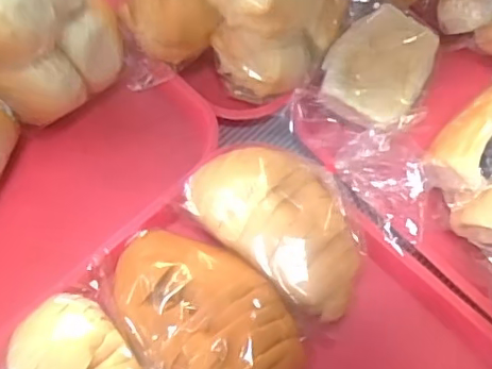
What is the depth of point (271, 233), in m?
0.394
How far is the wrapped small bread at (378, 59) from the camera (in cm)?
48.5
